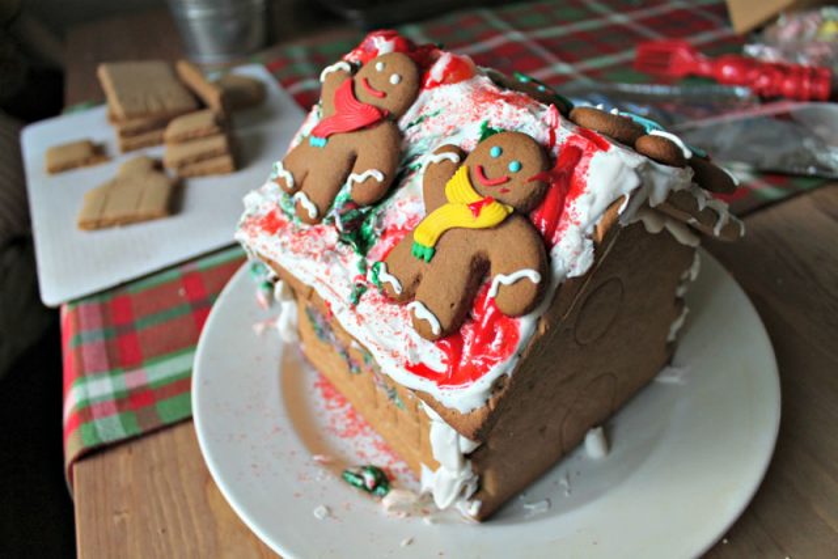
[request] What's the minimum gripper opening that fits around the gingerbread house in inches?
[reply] 6.1 inches.
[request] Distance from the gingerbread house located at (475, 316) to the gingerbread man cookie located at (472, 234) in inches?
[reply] 1.2 inches.
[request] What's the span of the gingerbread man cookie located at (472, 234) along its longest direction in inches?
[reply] 3.4 inches.
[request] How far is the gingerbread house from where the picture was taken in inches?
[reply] 17.3 inches.
